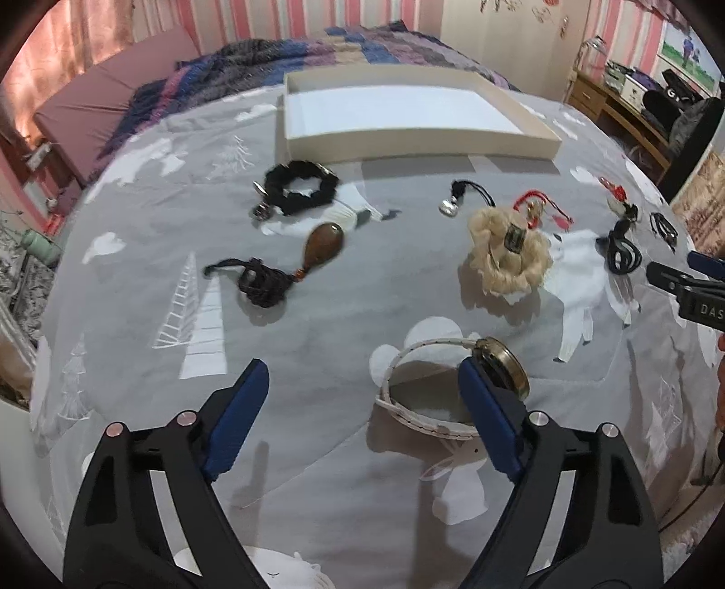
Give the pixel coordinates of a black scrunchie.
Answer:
(302,186)

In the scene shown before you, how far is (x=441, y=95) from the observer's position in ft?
1.15

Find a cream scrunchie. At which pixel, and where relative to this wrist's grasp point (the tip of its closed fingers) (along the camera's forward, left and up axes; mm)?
(510,258), offset (54, -109, 57)

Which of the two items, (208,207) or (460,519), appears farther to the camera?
(208,207)

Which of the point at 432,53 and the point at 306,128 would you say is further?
the point at 432,53

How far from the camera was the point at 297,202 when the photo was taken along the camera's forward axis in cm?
20.5

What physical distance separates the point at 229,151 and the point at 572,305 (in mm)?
370

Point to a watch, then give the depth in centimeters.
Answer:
[503, 367], 12.0 centimeters

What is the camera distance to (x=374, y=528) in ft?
0.35

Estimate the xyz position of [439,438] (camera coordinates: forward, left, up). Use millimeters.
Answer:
(134, -42, -82)

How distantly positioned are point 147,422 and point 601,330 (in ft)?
1.12

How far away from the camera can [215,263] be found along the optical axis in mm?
185

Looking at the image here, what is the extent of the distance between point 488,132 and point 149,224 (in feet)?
1.16

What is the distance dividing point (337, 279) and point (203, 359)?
0.10m

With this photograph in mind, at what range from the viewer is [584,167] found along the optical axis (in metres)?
0.28

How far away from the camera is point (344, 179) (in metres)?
0.23

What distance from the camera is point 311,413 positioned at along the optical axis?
142 mm

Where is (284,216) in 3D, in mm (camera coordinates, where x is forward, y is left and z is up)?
(211, 62, 57)

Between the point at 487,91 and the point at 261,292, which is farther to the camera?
the point at 487,91

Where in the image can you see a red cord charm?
(539, 211)

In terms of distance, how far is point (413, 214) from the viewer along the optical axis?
0.703 feet

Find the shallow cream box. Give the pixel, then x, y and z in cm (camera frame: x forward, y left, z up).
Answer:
(422, 136), at (23.4, -5.7, 14.5)

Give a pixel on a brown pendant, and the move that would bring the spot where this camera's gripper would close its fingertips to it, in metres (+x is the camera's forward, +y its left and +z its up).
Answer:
(324, 243), offset (0.059, 0.026, 0.066)
